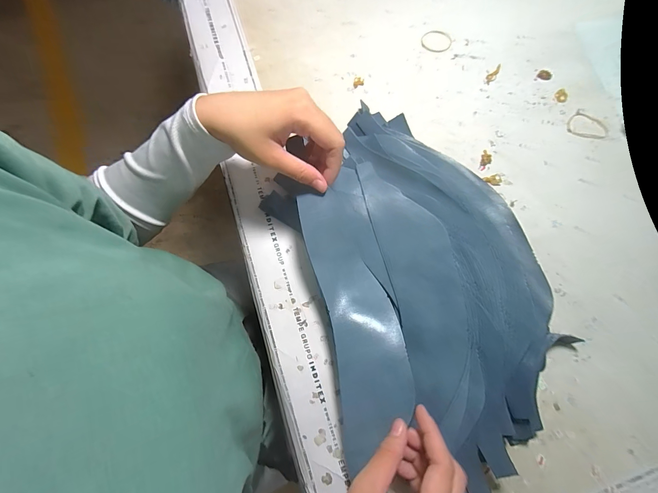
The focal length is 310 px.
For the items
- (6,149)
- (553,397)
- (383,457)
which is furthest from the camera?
(553,397)

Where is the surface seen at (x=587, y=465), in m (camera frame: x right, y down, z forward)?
(0.238, 0.202, 0.282)

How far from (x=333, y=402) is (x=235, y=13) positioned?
0.50 metres

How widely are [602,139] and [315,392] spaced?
0.44 meters

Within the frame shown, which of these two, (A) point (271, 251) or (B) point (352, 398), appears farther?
(A) point (271, 251)

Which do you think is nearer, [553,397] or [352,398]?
[352,398]

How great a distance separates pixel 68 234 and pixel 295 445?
9.92 inches

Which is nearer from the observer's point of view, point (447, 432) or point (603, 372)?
point (447, 432)

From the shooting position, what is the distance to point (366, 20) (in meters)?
0.41

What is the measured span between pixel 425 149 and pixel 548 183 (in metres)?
0.16

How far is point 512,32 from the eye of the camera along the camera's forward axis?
1.344 ft

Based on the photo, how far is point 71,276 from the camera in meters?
0.17

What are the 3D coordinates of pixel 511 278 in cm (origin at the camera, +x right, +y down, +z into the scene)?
(17.2, 3.0, 28.8)

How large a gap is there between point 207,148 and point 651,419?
0.49m

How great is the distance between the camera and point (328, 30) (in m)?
0.41

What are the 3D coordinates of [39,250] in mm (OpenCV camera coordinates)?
(-155, 2, 163)

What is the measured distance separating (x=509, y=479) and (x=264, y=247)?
32.1 cm

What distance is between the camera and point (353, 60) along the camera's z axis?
39.9 centimetres

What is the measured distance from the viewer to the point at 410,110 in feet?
1.25

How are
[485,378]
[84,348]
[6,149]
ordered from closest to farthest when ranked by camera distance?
[84,348], [6,149], [485,378]

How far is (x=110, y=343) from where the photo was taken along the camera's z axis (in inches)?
6.40

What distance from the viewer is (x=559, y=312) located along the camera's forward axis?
0.32 metres

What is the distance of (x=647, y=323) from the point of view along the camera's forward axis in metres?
0.32
